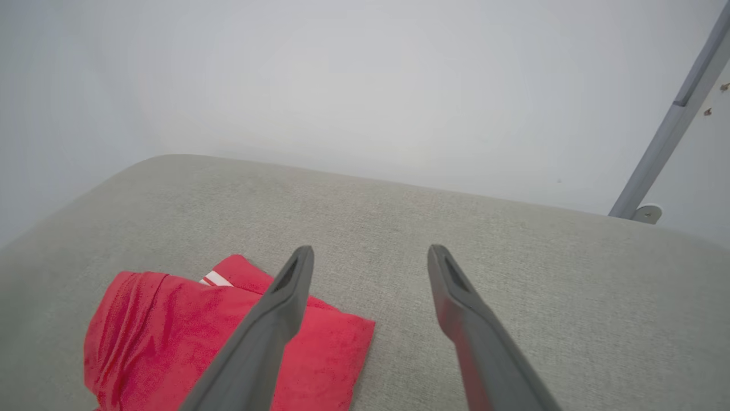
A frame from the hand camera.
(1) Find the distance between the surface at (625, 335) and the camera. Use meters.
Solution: Around 0.235m.
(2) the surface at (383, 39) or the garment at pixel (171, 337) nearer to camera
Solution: The garment at pixel (171, 337).
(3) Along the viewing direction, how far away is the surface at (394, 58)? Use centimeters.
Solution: Around 48.2cm.
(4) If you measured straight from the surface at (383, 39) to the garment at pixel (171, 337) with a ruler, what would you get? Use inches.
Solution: Around 20.0in.
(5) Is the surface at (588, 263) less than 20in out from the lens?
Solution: Yes.
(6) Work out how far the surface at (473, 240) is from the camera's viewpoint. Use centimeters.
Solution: Around 33.4cm.
